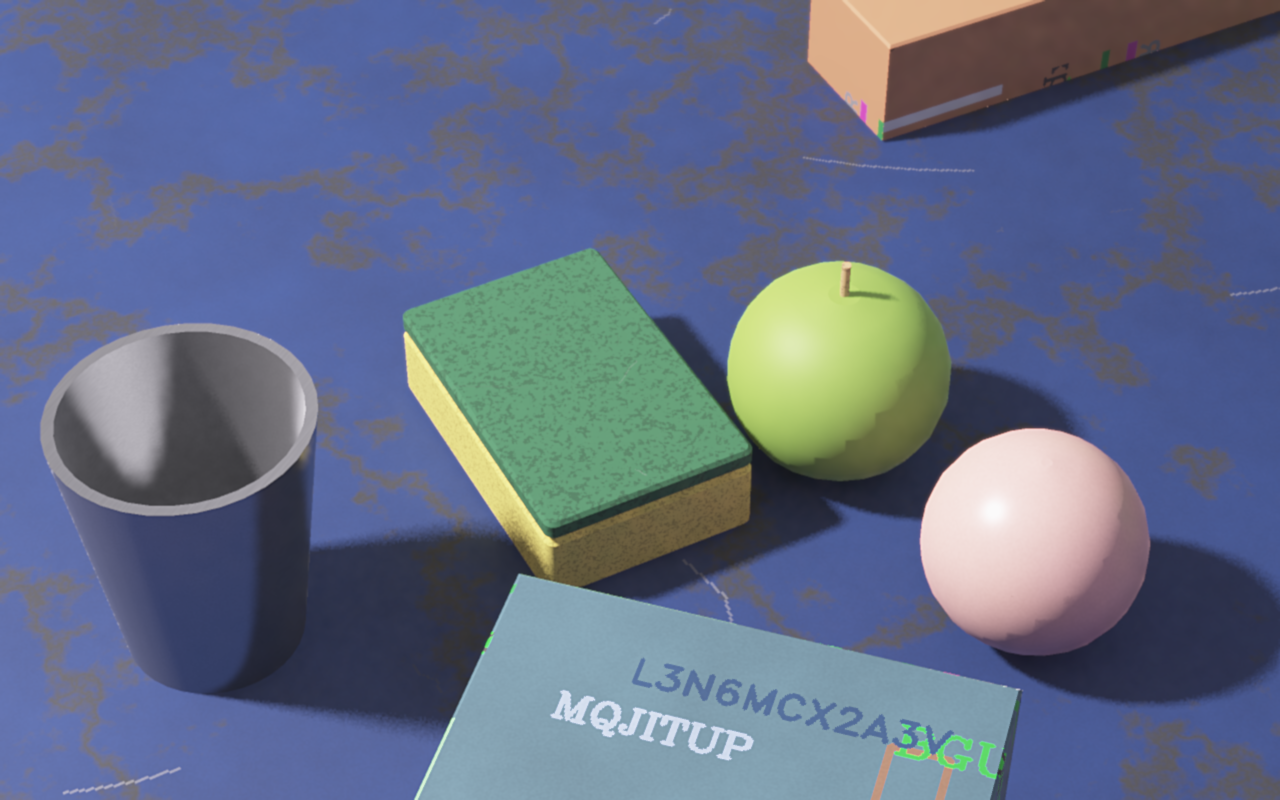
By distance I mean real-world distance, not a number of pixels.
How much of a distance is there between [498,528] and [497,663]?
0.140m

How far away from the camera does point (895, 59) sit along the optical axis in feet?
2.571

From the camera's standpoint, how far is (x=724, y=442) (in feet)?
2.191

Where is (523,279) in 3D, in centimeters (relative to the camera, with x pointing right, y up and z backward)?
(-3.3, 3.4, -71.4)

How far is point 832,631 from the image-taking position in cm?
65.9

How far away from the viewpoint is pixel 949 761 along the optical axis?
52.8cm

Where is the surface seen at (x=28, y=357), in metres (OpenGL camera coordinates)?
(-0.175, 0.012, -0.734)

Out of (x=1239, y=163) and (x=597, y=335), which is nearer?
(x=597, y=335)

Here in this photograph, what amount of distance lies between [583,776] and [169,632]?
14.4 centimetres

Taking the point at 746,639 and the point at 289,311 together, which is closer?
the point at 746,639

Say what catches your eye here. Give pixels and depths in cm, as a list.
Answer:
- sponge (577, 419): 67.4 cm
- ball (1035, 542): 61.4 cm

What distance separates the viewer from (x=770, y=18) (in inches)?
33.57

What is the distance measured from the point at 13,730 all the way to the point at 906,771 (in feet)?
0.779

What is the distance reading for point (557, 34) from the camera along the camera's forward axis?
2.777 ft

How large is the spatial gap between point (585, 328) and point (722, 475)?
62mm

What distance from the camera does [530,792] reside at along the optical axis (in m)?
0.522

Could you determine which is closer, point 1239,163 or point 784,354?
point 784,354

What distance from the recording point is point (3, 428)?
0.713m
